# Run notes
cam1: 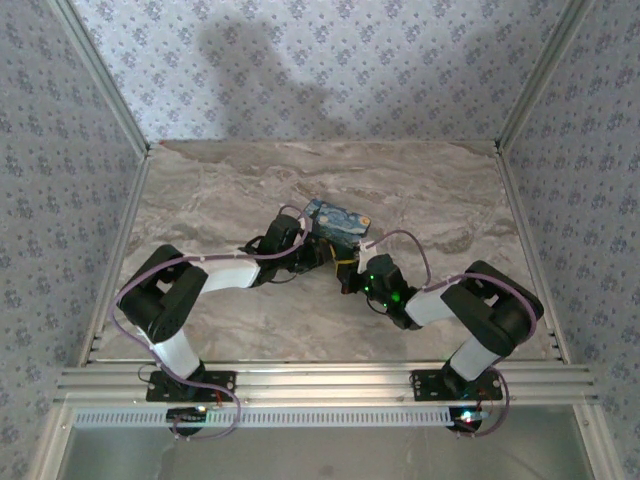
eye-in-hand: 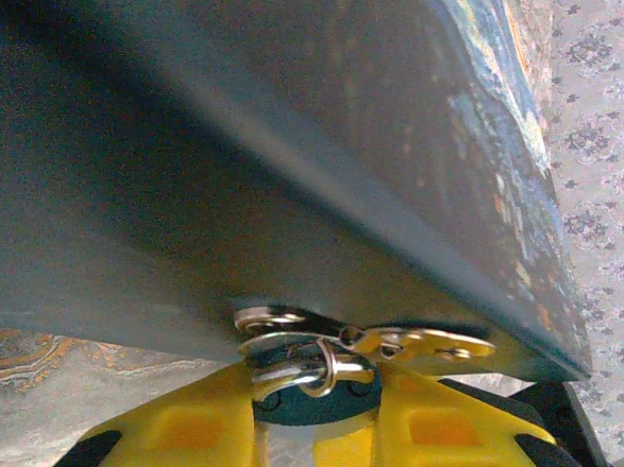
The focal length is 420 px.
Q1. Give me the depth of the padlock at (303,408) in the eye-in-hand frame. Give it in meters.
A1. 0.080

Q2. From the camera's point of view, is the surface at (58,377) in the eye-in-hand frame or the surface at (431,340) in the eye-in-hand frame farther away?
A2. surface at (58,377) in the eye-in-hand frame

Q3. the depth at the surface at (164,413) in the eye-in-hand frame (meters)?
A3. 0.069

